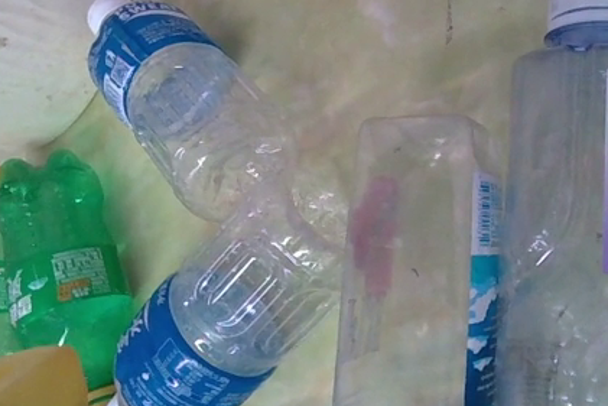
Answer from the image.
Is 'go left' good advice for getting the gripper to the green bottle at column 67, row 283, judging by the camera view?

yes

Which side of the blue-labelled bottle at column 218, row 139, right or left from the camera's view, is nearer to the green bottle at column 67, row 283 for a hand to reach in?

left

